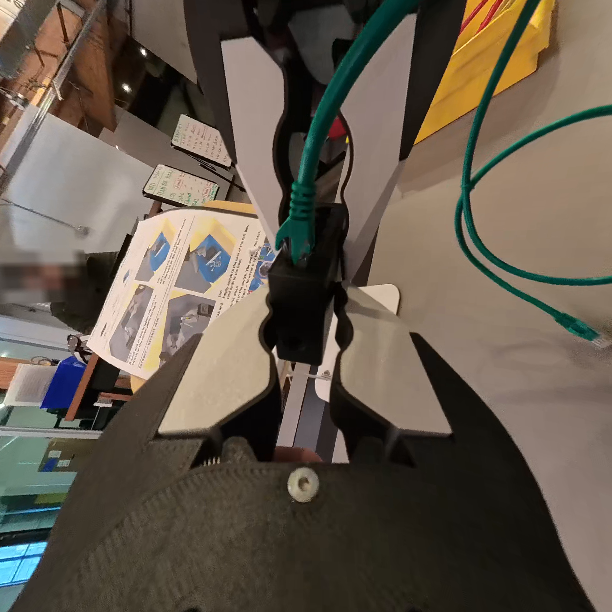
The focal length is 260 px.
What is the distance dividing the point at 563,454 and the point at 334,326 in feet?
1.180

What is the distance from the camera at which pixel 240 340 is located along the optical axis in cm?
8.9

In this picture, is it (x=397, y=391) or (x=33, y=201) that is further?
(x=33, y=201)

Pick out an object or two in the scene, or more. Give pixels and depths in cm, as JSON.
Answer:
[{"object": "switch", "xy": [299, 298], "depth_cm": 10.3}]

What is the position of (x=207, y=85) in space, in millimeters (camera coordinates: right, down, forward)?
(-40, -89, 104)

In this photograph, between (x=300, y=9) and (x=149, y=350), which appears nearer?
(x=300, y=9)

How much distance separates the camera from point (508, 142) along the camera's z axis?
355mm

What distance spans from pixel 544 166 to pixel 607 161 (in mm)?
55

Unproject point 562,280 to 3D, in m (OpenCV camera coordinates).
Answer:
(0.238, -0.024, 0.238)

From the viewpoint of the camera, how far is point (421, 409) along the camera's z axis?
0.219 ft

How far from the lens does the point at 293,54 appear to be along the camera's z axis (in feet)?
0.348

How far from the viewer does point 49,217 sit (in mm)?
3419

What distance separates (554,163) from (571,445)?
11.96 inches

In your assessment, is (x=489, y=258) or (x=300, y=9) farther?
(x=489, y=258)

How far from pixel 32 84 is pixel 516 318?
4.439 m

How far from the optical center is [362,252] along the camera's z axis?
0.425 feet

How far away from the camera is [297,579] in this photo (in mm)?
38

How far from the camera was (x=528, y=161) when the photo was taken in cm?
32.6
